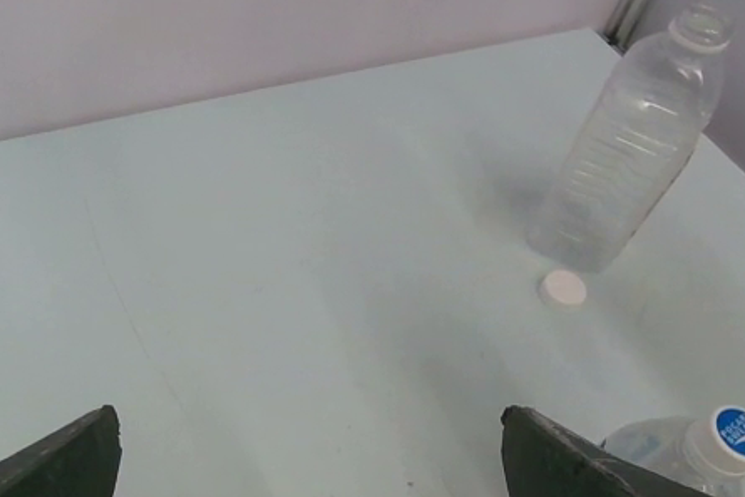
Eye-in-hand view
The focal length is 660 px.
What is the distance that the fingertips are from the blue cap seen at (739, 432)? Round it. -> 25 centimetres.
